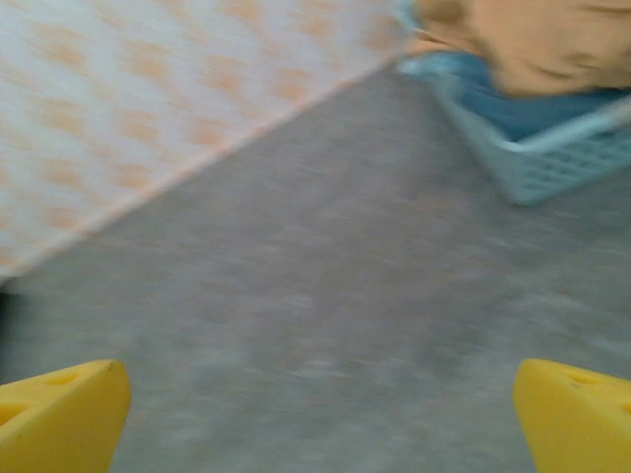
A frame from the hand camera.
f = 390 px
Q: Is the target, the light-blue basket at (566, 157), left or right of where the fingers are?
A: right
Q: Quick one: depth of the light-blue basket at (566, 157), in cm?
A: 29.3
